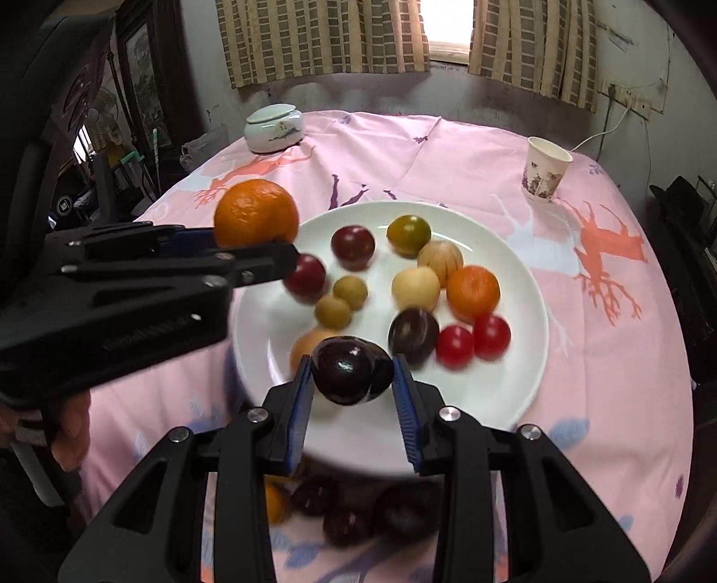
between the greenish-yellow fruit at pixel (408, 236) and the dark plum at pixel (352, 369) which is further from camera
greenish-yellow fruit
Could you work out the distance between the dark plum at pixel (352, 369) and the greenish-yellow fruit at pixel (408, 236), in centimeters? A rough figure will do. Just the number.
18
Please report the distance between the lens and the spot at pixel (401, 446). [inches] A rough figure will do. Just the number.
6
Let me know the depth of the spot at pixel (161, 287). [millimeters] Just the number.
58
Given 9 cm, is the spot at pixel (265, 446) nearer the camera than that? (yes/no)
Yes.
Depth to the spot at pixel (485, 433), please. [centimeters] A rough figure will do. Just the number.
6
